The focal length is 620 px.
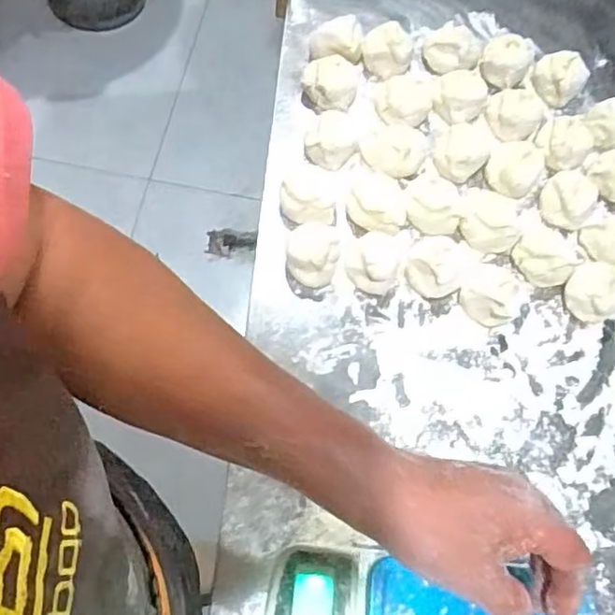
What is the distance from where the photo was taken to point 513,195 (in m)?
0.549

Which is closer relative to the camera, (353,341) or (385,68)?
(353,341)

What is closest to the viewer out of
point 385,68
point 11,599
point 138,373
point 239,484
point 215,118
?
point 11,599

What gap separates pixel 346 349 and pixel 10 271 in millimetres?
304

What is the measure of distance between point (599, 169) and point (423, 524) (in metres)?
0.380

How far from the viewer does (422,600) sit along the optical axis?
399 millimetres

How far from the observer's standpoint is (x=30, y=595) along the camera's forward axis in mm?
186

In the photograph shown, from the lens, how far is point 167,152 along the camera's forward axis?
4.479ft

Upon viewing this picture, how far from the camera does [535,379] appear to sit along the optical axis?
0.498 metres

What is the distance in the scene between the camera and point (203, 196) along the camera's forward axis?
133.8cm

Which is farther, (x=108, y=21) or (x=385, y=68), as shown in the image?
(x=108, y=21)

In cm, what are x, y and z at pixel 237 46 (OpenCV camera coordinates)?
(-16.1, -60.3, 143.6)

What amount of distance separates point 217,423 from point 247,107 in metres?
1.221

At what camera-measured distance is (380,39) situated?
0.559m

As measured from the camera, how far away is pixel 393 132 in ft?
1.801

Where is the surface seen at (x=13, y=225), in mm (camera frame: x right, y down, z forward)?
(-117, -32, 247)

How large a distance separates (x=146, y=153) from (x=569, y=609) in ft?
4.081

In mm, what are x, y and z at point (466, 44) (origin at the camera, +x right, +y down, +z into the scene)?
(144, -238, 563)

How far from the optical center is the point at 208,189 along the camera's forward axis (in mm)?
1343

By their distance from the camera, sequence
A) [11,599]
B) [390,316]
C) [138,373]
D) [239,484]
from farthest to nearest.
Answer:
[390,316]
[239,484]
[138,373]
[11,599]

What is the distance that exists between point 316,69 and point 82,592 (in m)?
0.485

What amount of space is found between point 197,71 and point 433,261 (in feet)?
3.644

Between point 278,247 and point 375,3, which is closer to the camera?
point 278,247
